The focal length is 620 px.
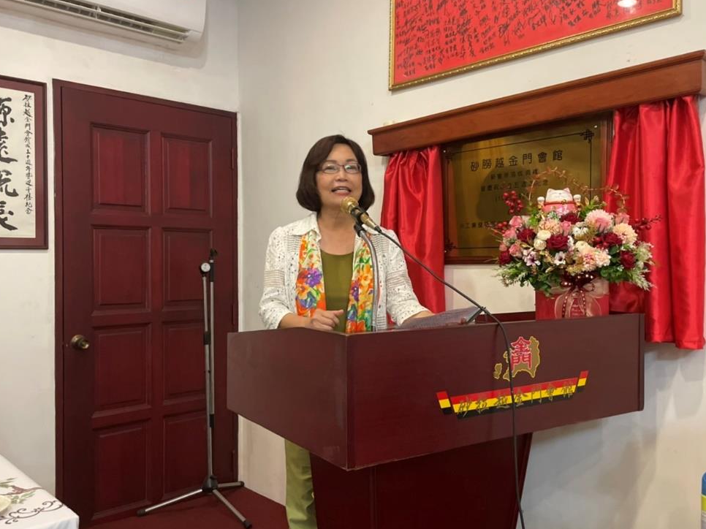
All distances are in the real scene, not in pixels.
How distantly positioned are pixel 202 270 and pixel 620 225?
2109 millimetres

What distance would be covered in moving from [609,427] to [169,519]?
219 centimetres

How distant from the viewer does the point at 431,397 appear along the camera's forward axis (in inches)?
46.0

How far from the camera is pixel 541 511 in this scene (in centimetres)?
216

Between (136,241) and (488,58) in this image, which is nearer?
(488,58)

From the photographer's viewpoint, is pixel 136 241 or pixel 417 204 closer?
pixel 417 204

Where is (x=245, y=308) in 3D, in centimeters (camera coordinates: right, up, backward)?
(-62, -26, -356)

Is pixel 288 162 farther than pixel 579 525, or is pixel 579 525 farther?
pixel 288 162

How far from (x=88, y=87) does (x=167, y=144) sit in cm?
47

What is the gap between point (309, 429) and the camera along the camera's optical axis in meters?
1.19

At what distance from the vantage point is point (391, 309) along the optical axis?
6.78ft

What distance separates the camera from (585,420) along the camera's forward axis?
1.41 m

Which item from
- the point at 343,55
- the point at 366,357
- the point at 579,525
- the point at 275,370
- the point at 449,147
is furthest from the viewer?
the point at 343,55

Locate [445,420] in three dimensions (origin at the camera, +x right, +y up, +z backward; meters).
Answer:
(0.18, -0.30, -1.19)

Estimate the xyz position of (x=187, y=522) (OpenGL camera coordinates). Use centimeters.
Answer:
(-82, -128, -305)

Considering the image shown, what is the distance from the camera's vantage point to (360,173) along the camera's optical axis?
210 centimetres

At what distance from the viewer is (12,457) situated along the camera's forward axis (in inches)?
111

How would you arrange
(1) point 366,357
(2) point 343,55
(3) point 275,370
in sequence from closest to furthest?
(1) point 366,357 → (3) point 275,370 → (2) point 343,55

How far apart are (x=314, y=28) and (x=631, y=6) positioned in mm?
1624

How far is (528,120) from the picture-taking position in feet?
6.88

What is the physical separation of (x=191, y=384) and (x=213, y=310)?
42cm

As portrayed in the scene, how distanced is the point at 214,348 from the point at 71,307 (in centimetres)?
78

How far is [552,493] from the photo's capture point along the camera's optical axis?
2.13 metres
